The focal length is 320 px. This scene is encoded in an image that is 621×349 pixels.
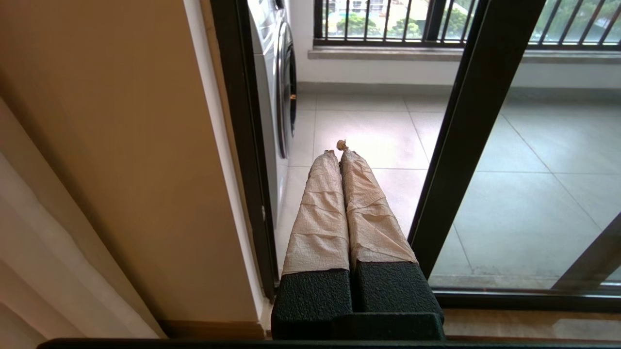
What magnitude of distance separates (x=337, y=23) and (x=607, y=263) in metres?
2.054

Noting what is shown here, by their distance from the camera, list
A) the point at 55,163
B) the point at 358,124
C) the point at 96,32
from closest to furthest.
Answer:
the point at 96,32
the point at 55,163
the point at 358,124

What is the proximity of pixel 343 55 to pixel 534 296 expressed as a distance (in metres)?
1.820

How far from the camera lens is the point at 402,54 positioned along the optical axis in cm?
219.1

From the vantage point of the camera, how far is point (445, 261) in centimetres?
118.2

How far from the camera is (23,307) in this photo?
1.770ft

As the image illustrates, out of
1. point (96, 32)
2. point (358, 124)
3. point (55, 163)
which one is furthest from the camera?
point (358, 124)

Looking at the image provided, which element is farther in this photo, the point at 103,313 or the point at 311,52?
the point at 311,52

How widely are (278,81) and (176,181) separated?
1.826 ft

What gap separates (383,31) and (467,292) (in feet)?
6.221

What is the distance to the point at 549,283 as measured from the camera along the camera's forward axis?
1.087 meters

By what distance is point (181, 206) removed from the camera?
61.5cm

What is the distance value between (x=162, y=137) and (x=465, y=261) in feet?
3.708

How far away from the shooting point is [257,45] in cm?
79.5

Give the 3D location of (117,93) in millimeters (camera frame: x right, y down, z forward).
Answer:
(-288, -127, 464)

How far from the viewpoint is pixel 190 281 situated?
31.18 inches

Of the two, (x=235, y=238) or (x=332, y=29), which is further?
(x=332, y=29)

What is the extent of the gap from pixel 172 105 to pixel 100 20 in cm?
13.3

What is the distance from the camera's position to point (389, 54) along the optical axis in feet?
7.213

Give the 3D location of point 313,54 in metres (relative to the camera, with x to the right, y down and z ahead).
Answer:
(0.012, -0.891, 2.246)

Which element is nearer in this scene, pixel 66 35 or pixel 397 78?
pixel 66 35

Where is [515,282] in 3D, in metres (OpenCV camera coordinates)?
(0.722, 0.366, 1.104)

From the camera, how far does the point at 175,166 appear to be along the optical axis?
0.548m
